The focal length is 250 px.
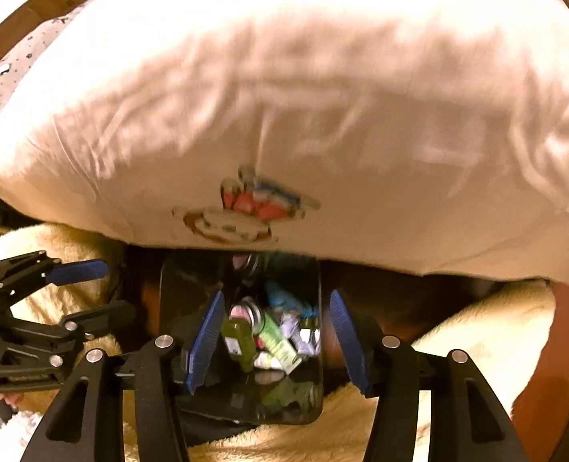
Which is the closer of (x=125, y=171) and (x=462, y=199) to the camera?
(x=462, y=199)

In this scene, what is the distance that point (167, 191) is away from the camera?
0.448 feet

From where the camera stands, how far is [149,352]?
6.4 cm

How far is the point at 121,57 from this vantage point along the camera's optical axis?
2.70 inches

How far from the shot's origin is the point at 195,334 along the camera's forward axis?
79 millimetres

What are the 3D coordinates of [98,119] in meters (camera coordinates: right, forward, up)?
(-0.094, 0.089, 0.058)

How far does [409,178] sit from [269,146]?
0.193 ft

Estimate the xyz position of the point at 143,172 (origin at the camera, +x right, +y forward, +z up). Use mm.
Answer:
(-78, 119, 33)

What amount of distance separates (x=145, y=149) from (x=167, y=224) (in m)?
0.099

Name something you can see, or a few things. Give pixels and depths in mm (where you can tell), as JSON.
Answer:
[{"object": "cream fluffy blanket", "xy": [284, 455]}, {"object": "large white pillow", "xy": [276, 103], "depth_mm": 77}, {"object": "black trash bin", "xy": [308, 407]}, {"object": "green bottle", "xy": [240, 337]}, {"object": "green wrapper", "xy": [278, 341], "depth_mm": 399}]

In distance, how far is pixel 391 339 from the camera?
0.073 m

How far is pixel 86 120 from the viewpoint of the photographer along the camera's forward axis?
3.55 inches

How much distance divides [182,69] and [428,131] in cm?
9.0

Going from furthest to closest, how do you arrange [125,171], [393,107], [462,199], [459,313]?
[459,313], [125,171], [462,199], [393,107]

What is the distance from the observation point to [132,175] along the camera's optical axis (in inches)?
4.81

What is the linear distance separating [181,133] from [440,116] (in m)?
0.100

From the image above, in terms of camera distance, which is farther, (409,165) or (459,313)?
(459,313)

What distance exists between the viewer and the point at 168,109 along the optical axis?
83 millimetres
